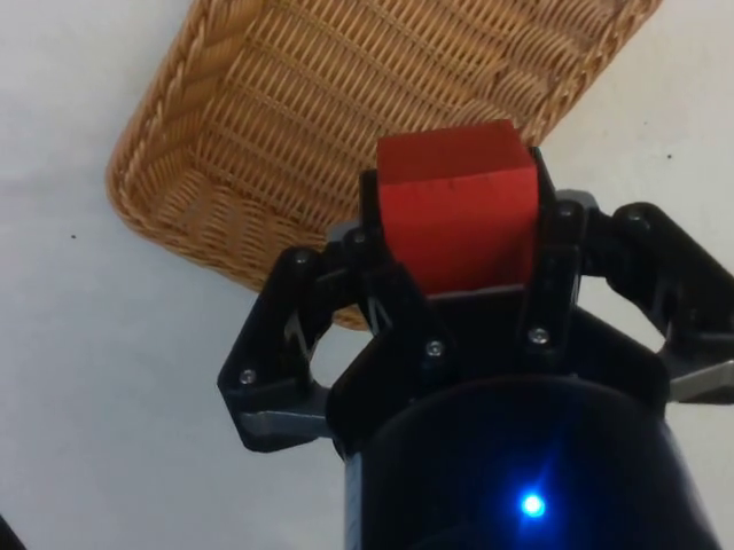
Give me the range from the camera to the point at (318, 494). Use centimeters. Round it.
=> The distance between the lens and the point at (318, 494) is 59 centimeters.
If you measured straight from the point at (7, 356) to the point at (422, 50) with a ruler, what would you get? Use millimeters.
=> The straight-line distance between the point at (7, 356) and the point at (422, 50) is 356 millimeters.
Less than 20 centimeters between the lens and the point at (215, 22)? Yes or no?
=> No
